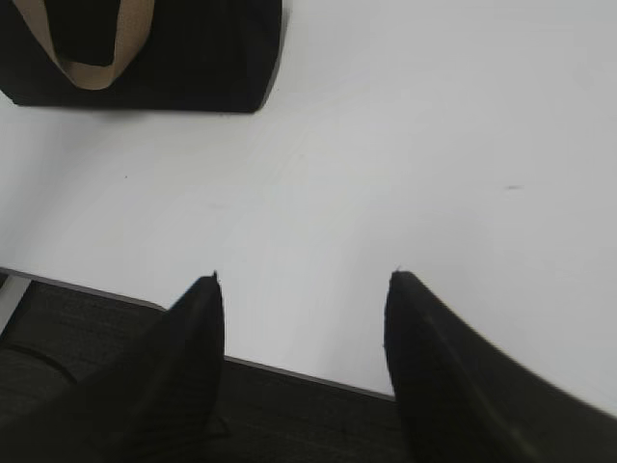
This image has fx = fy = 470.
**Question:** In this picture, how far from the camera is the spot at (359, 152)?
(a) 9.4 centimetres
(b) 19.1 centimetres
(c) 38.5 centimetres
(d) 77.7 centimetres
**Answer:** (c)

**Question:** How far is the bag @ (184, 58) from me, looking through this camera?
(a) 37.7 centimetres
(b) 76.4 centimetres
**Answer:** (a)

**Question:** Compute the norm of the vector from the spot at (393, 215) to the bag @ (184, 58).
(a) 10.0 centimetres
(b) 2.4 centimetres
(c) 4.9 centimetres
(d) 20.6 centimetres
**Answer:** (d)

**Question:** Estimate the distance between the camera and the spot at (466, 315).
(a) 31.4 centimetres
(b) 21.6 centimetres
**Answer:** (a)

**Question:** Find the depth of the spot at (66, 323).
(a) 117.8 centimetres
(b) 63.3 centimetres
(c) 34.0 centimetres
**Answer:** (a)

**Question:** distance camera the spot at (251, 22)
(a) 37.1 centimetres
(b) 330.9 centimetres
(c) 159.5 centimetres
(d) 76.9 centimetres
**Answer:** (a)

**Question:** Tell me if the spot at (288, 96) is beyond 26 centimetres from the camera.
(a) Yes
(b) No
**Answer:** (a)

